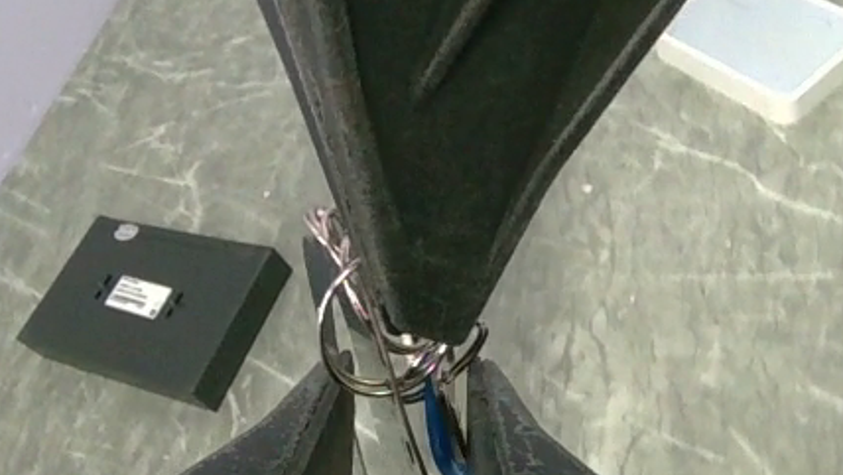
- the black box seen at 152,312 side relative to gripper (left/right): left
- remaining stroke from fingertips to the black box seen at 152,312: 22.6 centimeters
